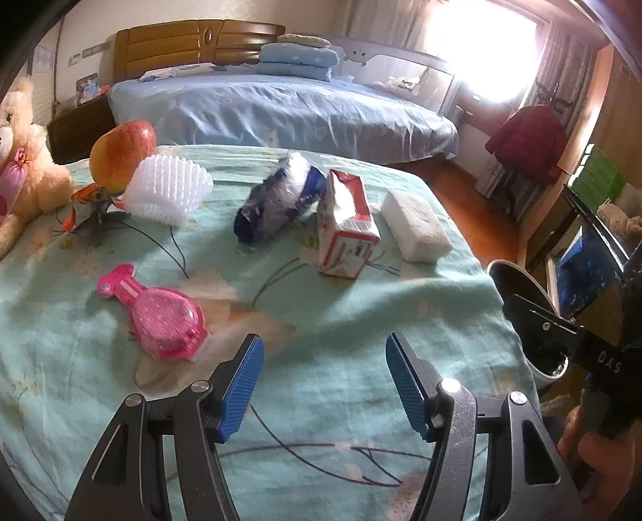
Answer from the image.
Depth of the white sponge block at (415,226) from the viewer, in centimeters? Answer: 21.4 centimeters.
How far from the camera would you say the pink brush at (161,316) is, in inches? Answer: 4.9 inches.
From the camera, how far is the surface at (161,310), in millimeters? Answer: 126 millimeters.
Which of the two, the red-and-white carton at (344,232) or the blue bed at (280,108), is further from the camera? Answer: The blue bed.
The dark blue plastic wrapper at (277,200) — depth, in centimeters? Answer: 19.0 centimeters.
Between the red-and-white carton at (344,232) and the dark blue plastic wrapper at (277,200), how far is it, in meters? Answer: 0.068 meters.
